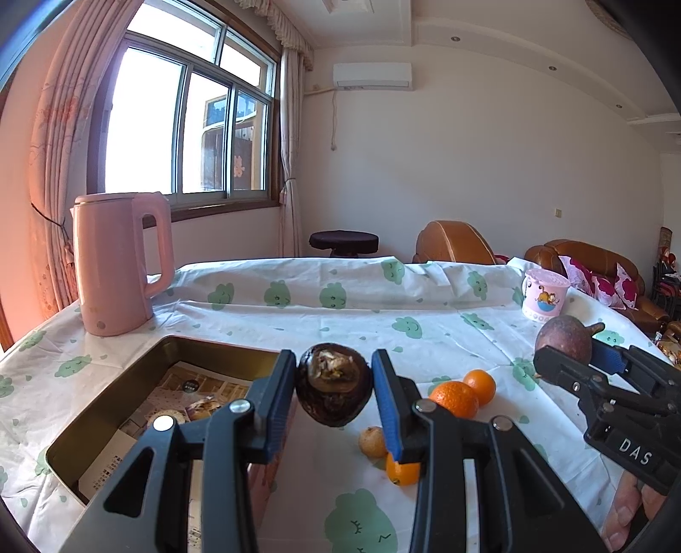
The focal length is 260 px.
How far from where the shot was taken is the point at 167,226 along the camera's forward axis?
0.333 meters

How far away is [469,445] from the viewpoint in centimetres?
6.1

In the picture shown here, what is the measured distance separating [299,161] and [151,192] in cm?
241.9

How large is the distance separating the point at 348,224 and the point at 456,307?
2213 mm

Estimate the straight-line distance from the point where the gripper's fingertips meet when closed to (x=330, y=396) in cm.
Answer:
2.7

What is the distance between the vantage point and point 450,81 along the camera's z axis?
178.4 cm

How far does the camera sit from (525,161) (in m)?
1.866

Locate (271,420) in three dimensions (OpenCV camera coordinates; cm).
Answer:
(-1.9, 4.0, 7.3)

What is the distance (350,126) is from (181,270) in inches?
95.96

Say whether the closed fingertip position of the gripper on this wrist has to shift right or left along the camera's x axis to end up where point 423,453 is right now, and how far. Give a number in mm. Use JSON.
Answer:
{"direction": "right", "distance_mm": 27}

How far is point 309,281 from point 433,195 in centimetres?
227.6

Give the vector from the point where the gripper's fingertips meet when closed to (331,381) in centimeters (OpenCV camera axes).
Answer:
(0.0, 0.4, -2.4)

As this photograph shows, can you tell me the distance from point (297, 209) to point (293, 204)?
68mm

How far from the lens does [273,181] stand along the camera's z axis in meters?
2.196

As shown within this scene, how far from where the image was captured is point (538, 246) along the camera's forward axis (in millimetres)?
1996

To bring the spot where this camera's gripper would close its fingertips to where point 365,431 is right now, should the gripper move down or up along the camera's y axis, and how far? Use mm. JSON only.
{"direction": "down", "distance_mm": 71}

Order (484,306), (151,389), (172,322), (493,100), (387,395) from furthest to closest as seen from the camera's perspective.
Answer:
1. (493,100)
2. (484,306)
3. (172,322)
4. (151,389)
5. (387,395)

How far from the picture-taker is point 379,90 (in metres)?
2.007

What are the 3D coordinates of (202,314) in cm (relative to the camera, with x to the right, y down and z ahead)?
(-20.3, 3.6, 36.8)

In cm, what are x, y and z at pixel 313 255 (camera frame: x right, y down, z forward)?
(-19.2, -34.3, 248.3)

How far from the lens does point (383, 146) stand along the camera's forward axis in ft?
7.272

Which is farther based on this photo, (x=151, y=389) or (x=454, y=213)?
(x=454, y=213)

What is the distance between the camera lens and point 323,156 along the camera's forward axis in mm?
2366

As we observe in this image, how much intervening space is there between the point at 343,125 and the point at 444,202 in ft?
4.115

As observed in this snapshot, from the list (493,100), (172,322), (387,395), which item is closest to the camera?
(387,395)

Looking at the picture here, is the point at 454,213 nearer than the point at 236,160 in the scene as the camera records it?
No

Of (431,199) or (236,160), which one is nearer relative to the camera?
(236,160)
